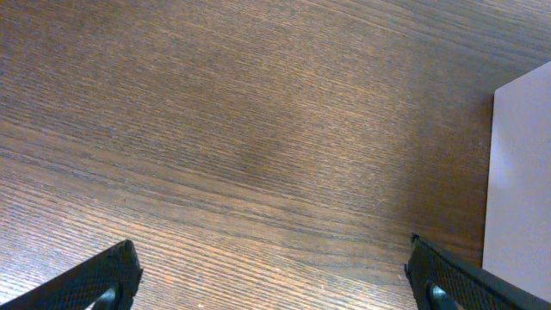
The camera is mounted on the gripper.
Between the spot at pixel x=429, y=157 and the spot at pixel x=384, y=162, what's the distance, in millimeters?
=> 31 mm
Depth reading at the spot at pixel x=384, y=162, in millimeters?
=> 177 mm
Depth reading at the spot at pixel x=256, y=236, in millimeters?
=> 162 mm
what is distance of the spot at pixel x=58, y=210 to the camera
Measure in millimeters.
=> 157 mm
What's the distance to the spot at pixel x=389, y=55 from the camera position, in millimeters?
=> 196 mm
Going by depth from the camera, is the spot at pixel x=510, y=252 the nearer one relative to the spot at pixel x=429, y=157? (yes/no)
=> Yes
